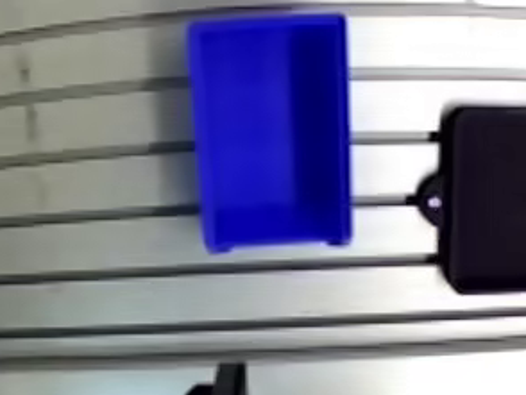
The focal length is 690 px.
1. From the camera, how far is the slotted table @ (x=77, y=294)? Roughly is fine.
55 cm
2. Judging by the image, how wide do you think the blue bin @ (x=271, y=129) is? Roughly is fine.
10 cm
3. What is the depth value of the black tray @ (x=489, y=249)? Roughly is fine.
54 cm
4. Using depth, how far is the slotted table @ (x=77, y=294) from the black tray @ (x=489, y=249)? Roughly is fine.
34 cm
